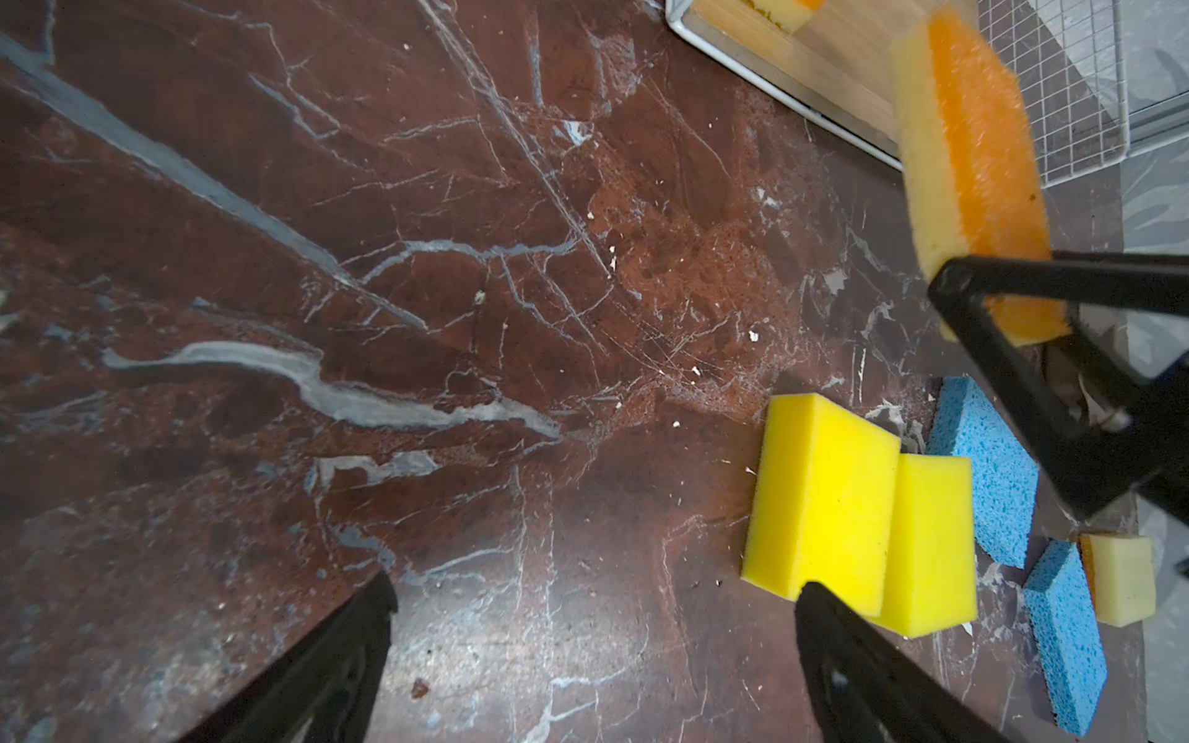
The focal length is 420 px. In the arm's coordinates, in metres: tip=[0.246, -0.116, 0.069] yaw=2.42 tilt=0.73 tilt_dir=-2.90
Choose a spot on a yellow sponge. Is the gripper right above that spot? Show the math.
Yellow sponge: pixel (819, 527)
Going straight down, the gripper lands at: (507, 541)
Error right in the picture ≈ 0.136 m
Error up in the picture ≈ -0.005 m, after correcting for the viewing angle (in raw pixels, the point is above the landing spot)
Picture right, in the arm's axes = (cos(yaw), sin(yaw)) = (cos(2.42), sin(2.42)) = (-0.751, 0.661)
Picture up, in the arm's axes = (-sin(yaw), cos(yaw)) = (-0.661, -0.751)
Move = error right × picture right + error up × picture up = 0.136 × (-0.751, 0.661) + (-0.005) × (-0.661, -0.751) = (-0.099, 0.094) m
Goal = tip + move = (0.246, -0.116) + (-0.099, 0.094) = (0.147, -0.022) m
Length of the move = √((-0.099)² + 0.094²) = 0.137 m
Lined up (within 0.02 m)? 0.137 ≥ 0.02, so no
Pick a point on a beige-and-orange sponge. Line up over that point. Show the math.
Beige-and-orange sponge: pixel (972, 179)
Going straight down, the gripper lands at: (507, 541)
Error right in the picture ≈ 0.142 m
Error up in the picture ≈ 0.121 m
Picture right, in the arm's axes = (cos(yaw), sin(yaw)) = (cos(2.42), sin(2.42)) = (-0.751, 0.661)
Picture up, in the arm's axes = (-sin(yaw), cos(yaw)) = (-0.661, -0.751)
Move = error right × picture right + error up × picture up = 0.142 × (-0.751, 0.661) + 0.121 × (-0.661, -0.751) = (-0.187, 0.003) m
Goal = tip + move = (0.246, -0.116) + (-0.187, 0.003) = (0.059, -0.113) m
Length of the move = √((-0.187)² + 0.003²) = 0.187 m
Already lined up (within 0.02 m)? 0.187 ≥ 0.02, so no
